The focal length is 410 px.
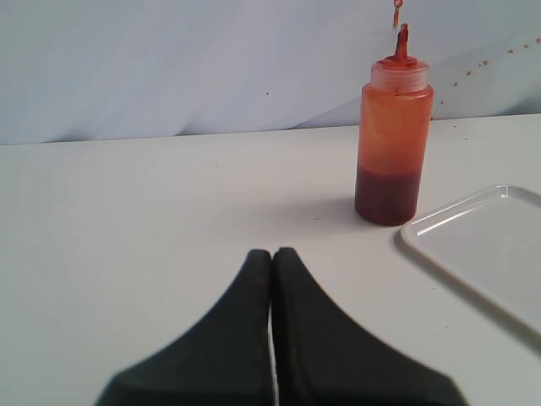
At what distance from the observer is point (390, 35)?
63.8cm

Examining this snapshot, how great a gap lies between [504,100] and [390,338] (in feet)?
1.870

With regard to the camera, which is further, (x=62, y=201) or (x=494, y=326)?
(x=62, y=201)

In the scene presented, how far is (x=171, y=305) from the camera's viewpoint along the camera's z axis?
14.47 inches

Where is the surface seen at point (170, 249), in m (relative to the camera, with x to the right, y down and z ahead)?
(-0.103, 0.068, 0.437)

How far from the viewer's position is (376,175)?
43.8 cm

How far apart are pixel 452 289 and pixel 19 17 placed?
634 millimetres

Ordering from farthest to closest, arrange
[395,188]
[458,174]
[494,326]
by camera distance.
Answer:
1. [458,174]
2. [395,188]
3. [494,326]

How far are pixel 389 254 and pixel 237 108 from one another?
37.0cm

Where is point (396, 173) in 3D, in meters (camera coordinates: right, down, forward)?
(0.131, -0.011, 0.430)

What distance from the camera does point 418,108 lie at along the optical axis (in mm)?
399

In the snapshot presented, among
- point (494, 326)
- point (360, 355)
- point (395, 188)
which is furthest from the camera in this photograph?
point (395, 188)

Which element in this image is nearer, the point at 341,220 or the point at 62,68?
the point at 341,220

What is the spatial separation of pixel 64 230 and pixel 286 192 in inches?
10.37

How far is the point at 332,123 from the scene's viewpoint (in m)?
0.710

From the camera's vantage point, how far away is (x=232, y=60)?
2.086 ft

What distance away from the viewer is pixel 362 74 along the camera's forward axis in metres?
0.668

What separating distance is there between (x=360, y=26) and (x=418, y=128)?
282 mm

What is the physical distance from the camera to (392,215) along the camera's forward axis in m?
0.453

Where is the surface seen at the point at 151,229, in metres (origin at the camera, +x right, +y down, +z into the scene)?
(-0.132, 0.051, 0.468)

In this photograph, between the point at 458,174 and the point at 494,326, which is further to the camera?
the point at 458,174

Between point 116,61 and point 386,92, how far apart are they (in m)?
0.416

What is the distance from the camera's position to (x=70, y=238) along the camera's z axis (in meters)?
0.463
